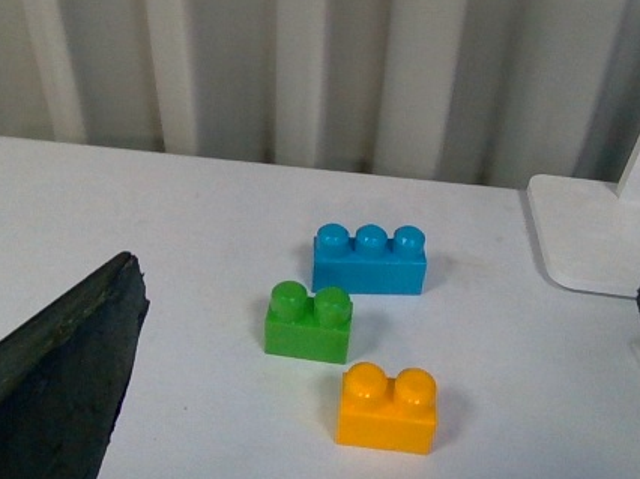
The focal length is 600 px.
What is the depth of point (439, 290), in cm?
53.3
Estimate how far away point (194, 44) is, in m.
0.659
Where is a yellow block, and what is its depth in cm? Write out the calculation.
Location: (388, 413)
Edge pixels: (341, 401), (436, 413)
Apparent span = sqrt((436 - 341)**2 + (413 - 401)**2) = 96 px
True span ~ 6.1 cm
Depth = focal length * true span / apparent span = 600 * 6.1 / 96 = 38.1 cm
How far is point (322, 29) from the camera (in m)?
0.631
